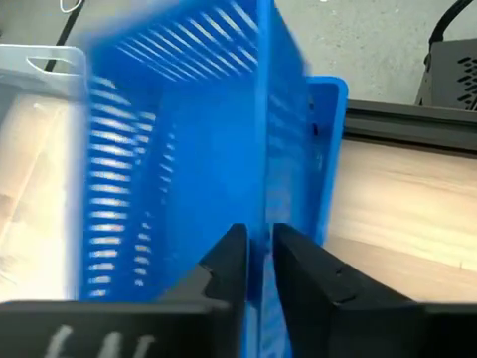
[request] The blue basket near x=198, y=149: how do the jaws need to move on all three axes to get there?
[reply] 2.8 cm left, then 0.5 cm up, then 9.1 cm forward
